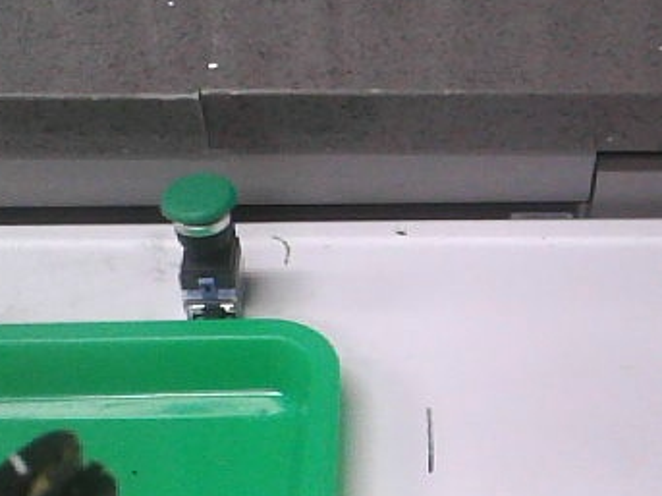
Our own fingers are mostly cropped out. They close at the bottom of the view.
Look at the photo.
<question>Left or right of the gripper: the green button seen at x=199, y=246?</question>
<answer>left</answer>
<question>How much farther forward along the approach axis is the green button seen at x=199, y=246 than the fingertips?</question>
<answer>35.3 centimetres</answer>
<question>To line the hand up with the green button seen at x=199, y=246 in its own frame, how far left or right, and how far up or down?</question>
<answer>10.6 centimetres to the left; 10.6 centimetres down</answer>
